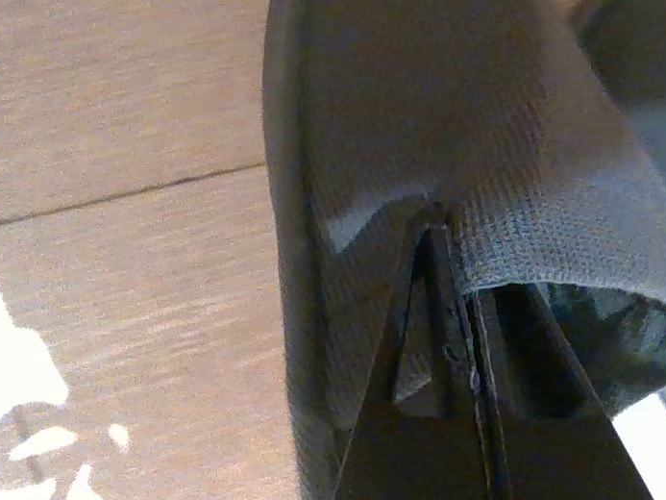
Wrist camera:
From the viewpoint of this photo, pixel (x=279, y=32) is 7 in away.
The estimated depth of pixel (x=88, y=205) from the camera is 8 in.
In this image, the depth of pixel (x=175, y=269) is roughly 8 in.
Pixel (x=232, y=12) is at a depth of 8 in.
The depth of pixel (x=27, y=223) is 8 in.
